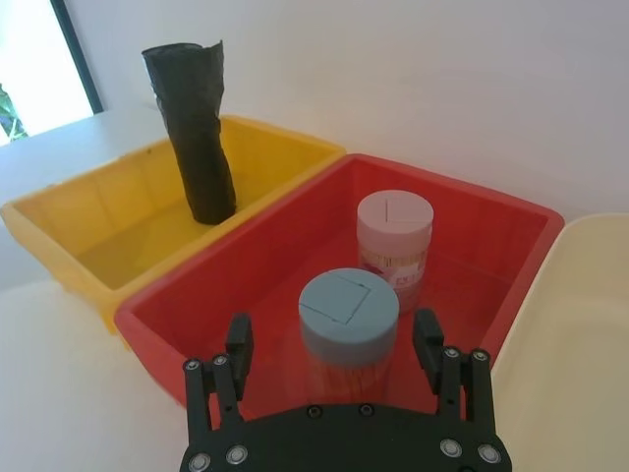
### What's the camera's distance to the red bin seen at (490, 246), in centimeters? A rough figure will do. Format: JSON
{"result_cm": 29}

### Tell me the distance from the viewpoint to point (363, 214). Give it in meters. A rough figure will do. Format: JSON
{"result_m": 0.25}

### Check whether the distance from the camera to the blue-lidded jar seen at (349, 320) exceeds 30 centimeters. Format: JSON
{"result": false}

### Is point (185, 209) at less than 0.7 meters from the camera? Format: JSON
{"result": true}

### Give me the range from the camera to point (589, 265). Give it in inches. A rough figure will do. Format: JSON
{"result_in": 10}

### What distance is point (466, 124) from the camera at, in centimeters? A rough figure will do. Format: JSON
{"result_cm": 35}

